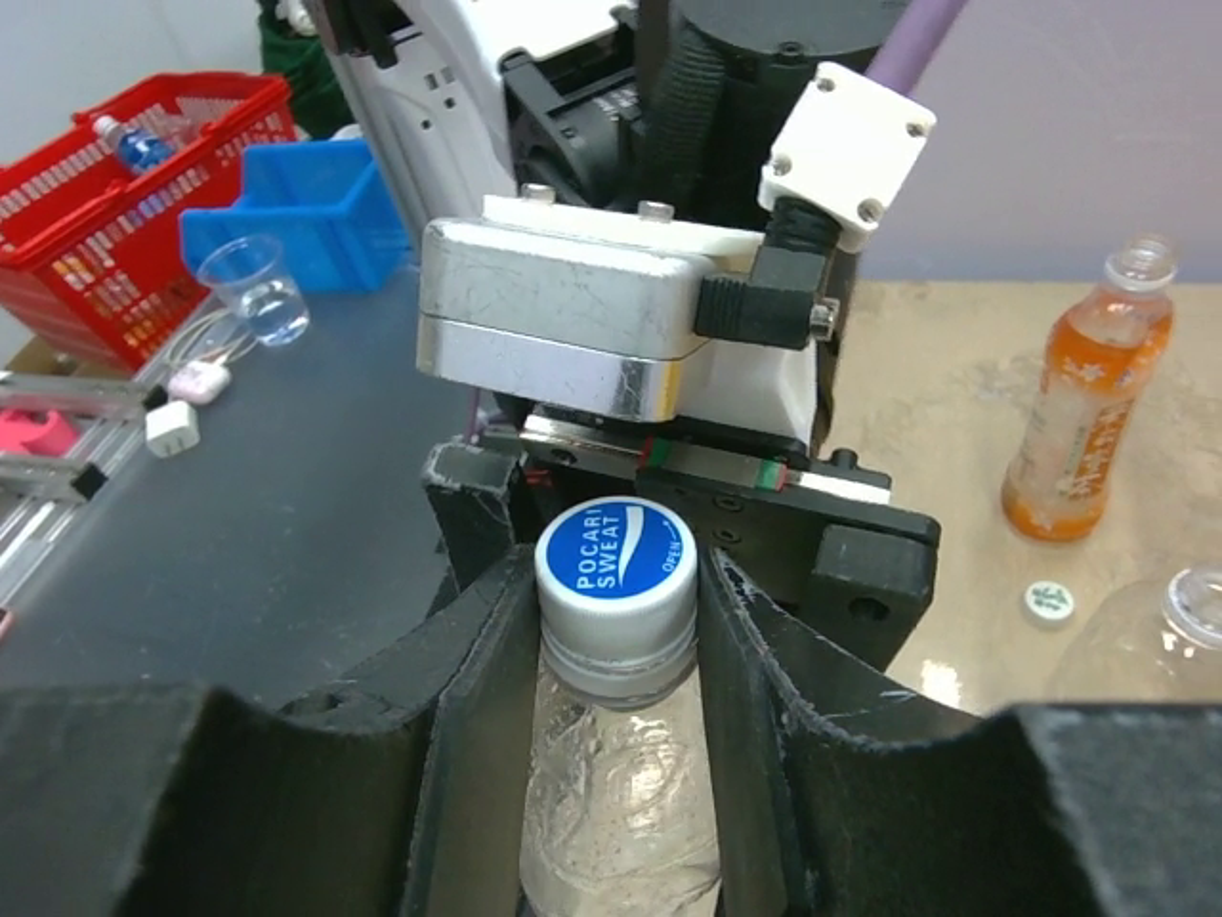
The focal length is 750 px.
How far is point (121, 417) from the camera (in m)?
0.77
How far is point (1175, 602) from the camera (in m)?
0.29
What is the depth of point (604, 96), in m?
0.25
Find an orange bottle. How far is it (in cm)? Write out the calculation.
Location: (1079, 411)
Edges: (1043, 369), (1134, 404)
Apparent size = √((1134 − 1043)² + (404 − 369)²) = 97 px
True size ≈ 5.2 cm
Depth = focal length × true size / apparent size = 750 × 5.2 / 97 = 40.2 cm
